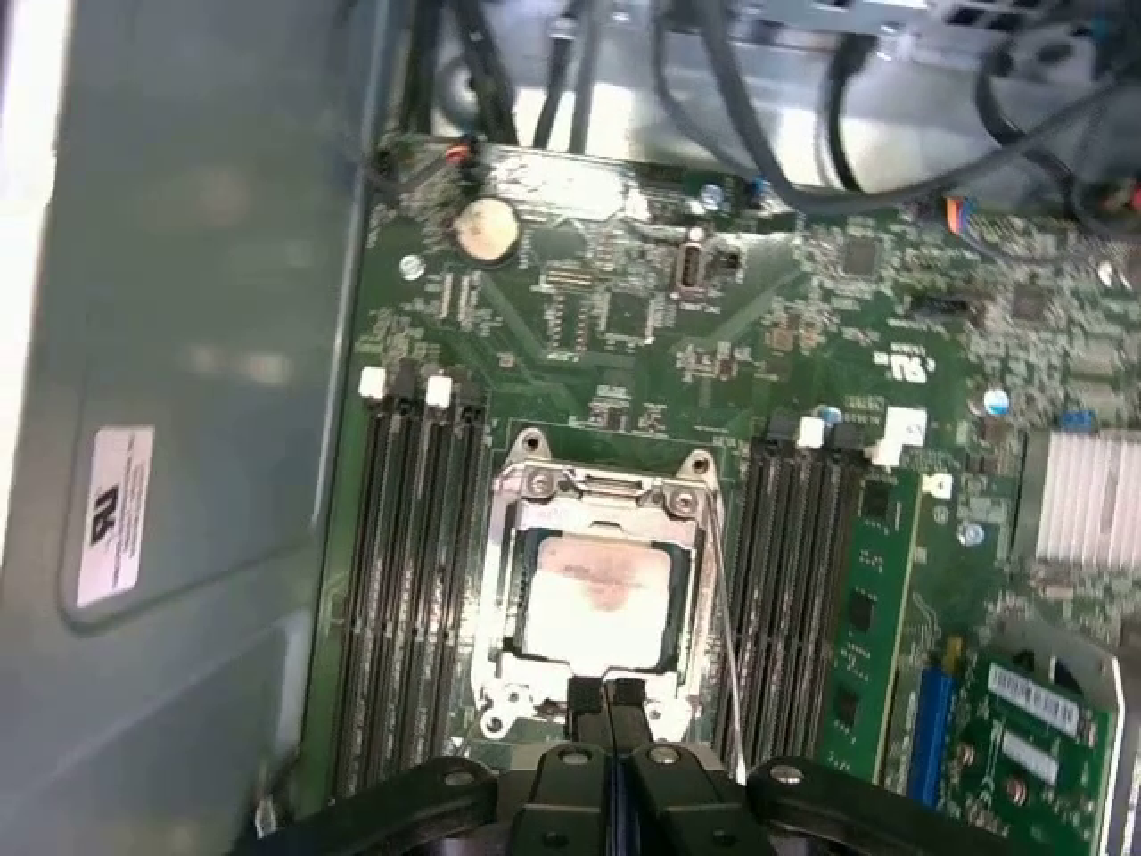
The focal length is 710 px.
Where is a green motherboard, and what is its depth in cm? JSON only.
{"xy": [858, 373], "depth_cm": 23.3}
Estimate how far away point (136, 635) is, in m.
0.13
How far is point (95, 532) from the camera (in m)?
0.12
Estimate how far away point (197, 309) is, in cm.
13.9
